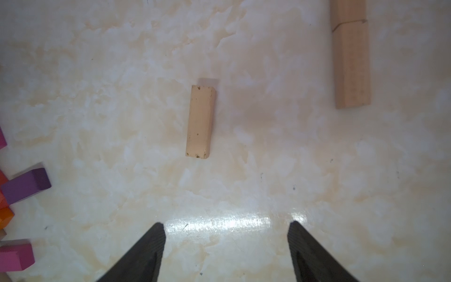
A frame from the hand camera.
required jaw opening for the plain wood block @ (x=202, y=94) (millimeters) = 27
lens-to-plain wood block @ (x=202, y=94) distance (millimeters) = 175
